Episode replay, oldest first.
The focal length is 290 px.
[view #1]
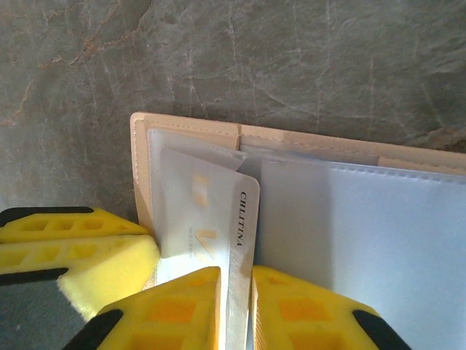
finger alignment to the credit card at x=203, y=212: 1.2 centimetres left, 1.3 centimetres up.
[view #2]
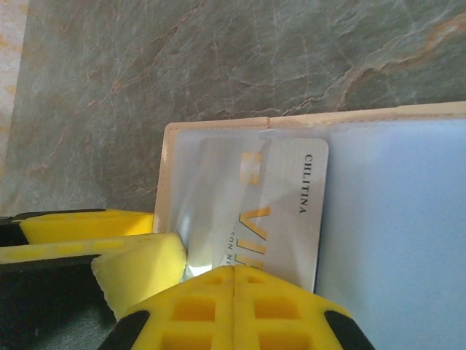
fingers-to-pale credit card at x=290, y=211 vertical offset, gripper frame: 2.2 centimetres up.
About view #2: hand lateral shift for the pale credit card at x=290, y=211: 1.7 centimetres right.
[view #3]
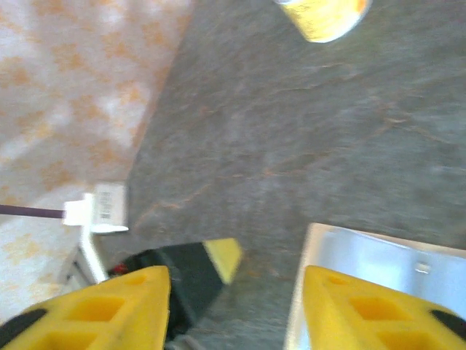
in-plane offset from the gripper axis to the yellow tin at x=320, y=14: 8.2 centimetres right, 9.0 centimetres up.
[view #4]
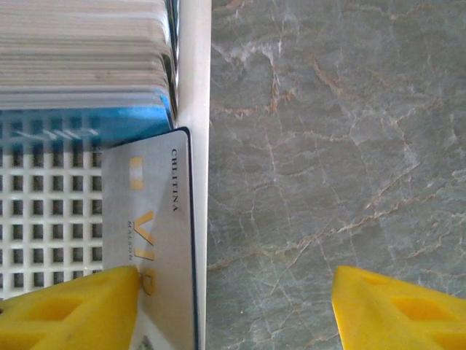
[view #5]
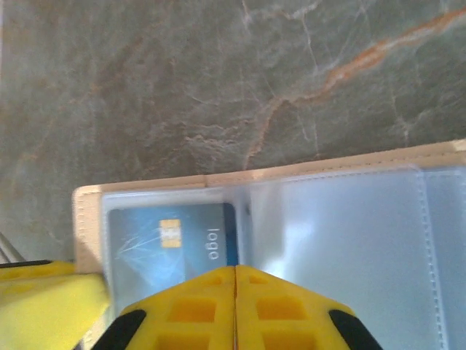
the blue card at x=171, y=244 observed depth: 11.0 centimetres.
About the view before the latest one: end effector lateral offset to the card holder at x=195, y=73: 1.2 centimetres left.
